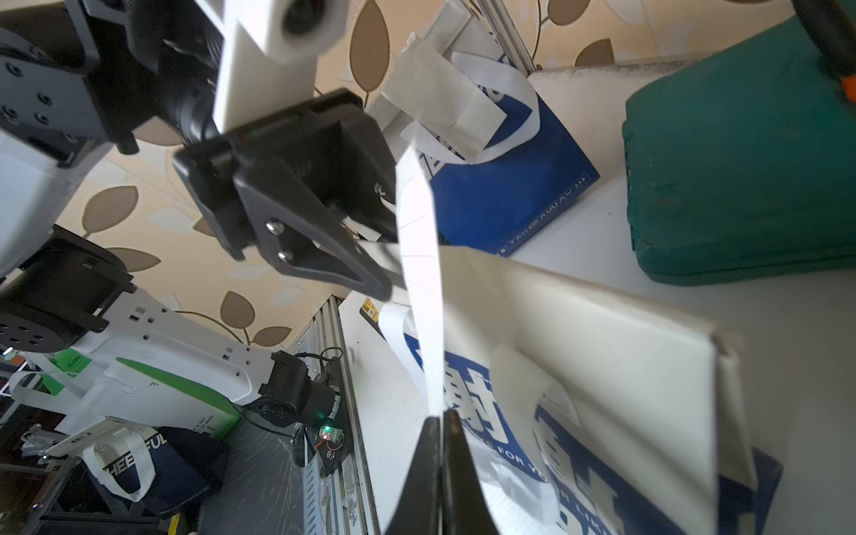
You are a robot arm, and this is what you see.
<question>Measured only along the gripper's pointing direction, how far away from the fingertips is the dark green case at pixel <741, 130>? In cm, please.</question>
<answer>22.4 centimeters.</answer>
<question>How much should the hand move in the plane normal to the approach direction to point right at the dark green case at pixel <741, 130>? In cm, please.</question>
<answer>26.8 centimeters to the right, 6.7 centimeters up.</answer>
